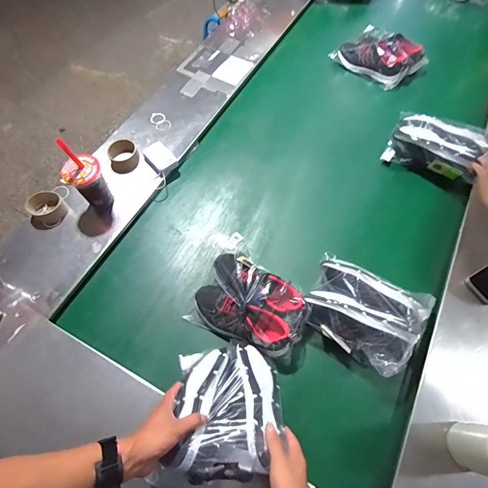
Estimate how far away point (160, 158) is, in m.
0.92
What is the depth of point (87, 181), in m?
0.75
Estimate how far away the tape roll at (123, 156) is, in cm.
92.0
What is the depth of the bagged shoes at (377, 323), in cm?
70.5
